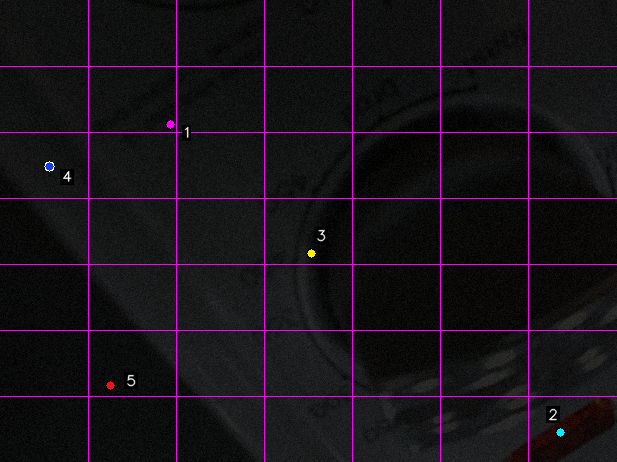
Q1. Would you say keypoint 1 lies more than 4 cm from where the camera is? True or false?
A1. True.

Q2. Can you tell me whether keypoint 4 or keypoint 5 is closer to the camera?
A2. It looks like keypoint 4 is nearer.

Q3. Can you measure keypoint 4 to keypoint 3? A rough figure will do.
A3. The distance is about 3 cm.

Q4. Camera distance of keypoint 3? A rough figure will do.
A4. Roughly 7 cm.

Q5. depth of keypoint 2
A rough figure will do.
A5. 9 cm or so.

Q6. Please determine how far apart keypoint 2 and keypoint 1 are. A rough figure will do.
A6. Best guess: 7 cm.

